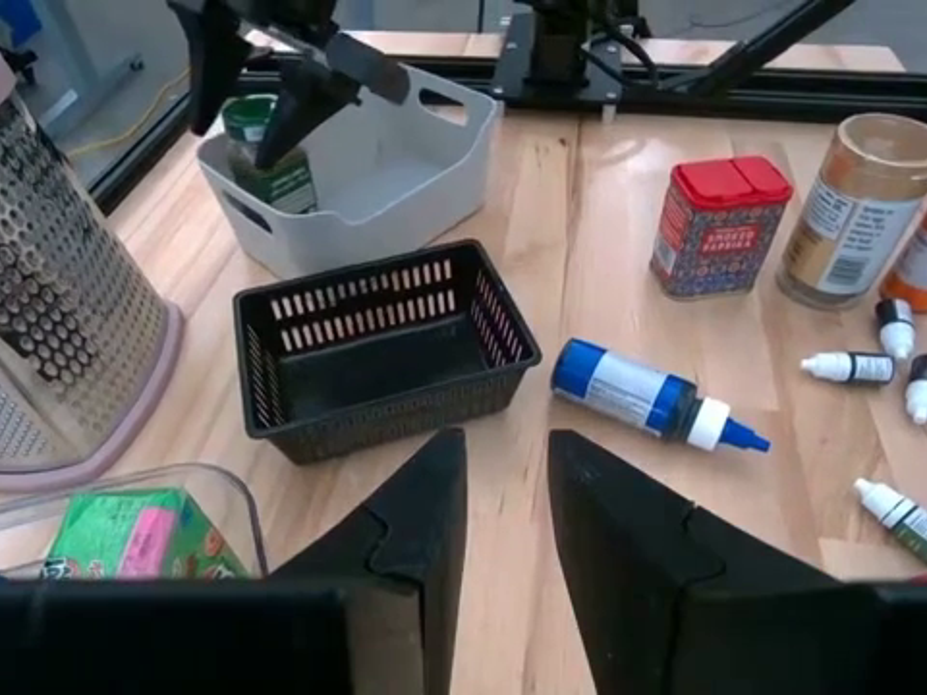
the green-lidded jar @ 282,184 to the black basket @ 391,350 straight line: 15 centimeters
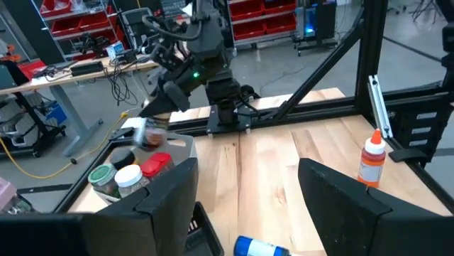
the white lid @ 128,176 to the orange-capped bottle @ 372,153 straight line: 41 centimeters
